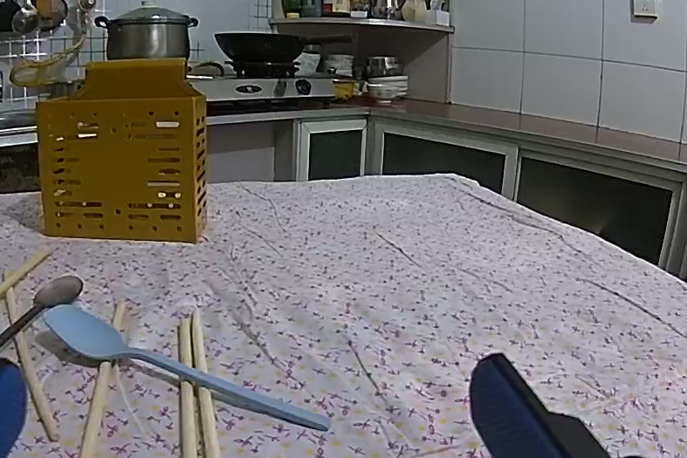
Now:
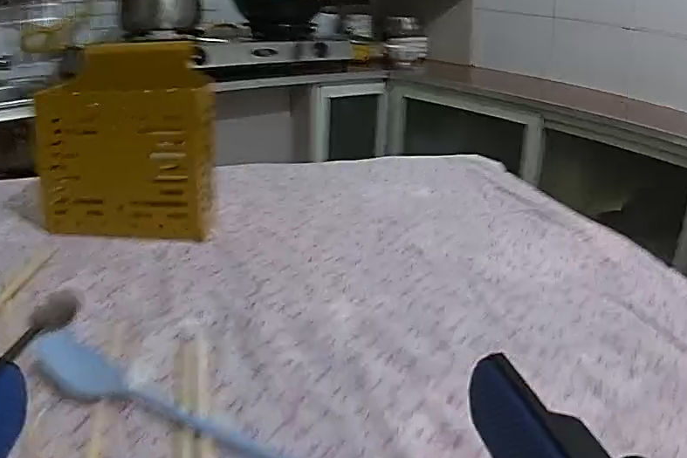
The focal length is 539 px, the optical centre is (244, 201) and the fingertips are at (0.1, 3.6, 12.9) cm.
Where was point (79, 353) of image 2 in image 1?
[83, 324]
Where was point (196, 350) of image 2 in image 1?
[194, 324]
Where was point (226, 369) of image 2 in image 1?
[223, 338]
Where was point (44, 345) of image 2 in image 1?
[50, 318]
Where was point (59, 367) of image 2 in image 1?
[65, 336]
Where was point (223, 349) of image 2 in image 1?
[219, 324]
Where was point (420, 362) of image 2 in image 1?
[405, 332]
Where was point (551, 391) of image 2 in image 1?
[530, 352]
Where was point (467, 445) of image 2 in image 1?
[453, 395]
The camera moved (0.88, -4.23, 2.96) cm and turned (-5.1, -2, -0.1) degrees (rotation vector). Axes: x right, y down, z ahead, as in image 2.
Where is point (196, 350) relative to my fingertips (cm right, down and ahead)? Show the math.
In image 1: (194, 324)
Lens distortion: small
Corrected for the turn = (194, 324) rotated by (5.1, 2, 0.1) degrees = (213, 274)
Shift in y = 274 - 350 = -76 px
Pixels from centre = 274 - 201 = 73 px
Depth = (focal length * move down - pixels from centre * move ahead) / shift = (539 * (-4.23) - 73 * 2.96) / (-76) = (-2279.97 - 216.08) / (-76) = -2496.05 / (-76) = 32.8 cm
Right of the camera ≈ -3.0 cm
Down from the camera ≈ 9.4 cm
From the fingertips = (right, down, depth) - fingertips = (-3.0, 9.4, 32.8) - (0.1, 3.6, 12.9) = (-3.1, 5.8, 19.9) cm
Would closing now pinch that exact spot? no
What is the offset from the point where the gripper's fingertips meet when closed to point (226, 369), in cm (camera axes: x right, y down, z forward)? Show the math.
In image 1: (223, 338)
Lens distortion: small
Corrected for the turn = (223, 338) rotated by (5.1, 2, 0.1) degrees = (242, 288)
Shift in y = 288 - 369 = -81 px
Pixels from centre = 288 - 201 = 87 px
Depth = (focal length * move down - pixels from centre * move ahead) / shift = (539 * (-4.23) - 87 * 2.96) / (-81) = (-2279.97 - 257.52) / (-81) = -2537.49 / (-81) = 31.3 cm
Right of the camera ≈ -1.1 cm
Down from the camera ≈ 10.1 cm
From the fingertips = (right, down, depth) - fingertips = (-1.1, 10.1, 31.3) - (0.1, 3.6, 12.9) = (-1.2, 6.5, 18.4) cm
Would closing now pinch that exact spot? no
